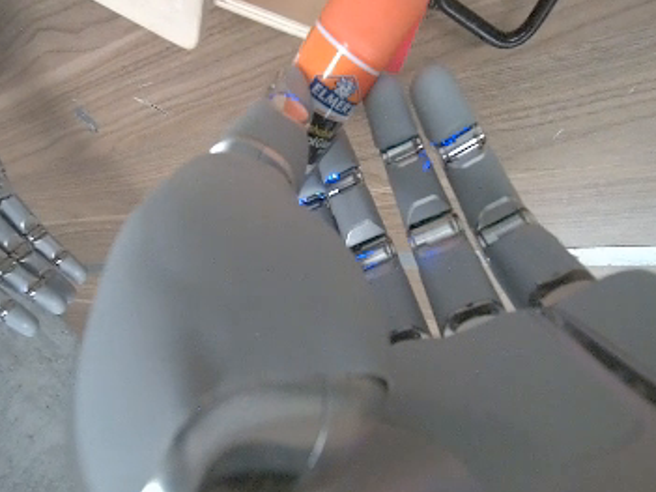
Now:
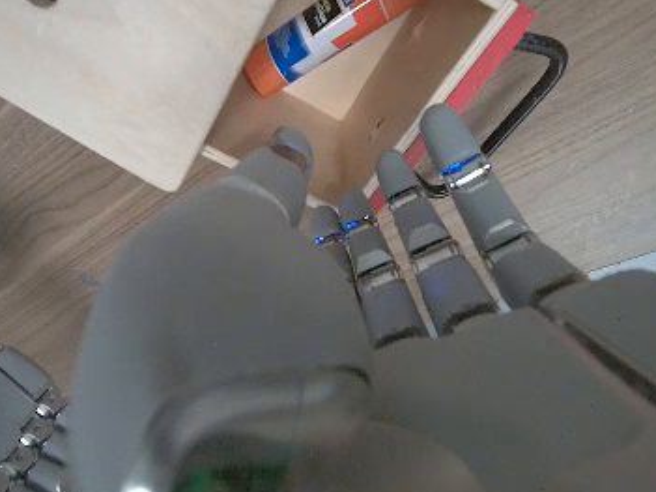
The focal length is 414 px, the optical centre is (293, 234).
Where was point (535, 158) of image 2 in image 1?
[525, 113]
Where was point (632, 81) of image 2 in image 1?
[642, 57]
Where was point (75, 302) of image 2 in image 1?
[68, 134]
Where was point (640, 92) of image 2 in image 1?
[646, 72]
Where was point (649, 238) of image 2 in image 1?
[611, 231]
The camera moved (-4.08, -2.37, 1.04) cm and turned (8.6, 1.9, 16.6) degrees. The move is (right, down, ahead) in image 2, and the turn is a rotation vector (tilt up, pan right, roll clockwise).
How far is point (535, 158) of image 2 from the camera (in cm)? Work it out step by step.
In image 1: (525, 113)
Lens distortion: small, but non-square pixels can throw off triangulation
Depth by eye ≈ 28.2 cm
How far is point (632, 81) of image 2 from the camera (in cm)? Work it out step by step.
In image 1: (642, 57)
Lens distortion: small, but non-square pixels can throw off triangulation
Depth by eye ≈ 24.6 cm
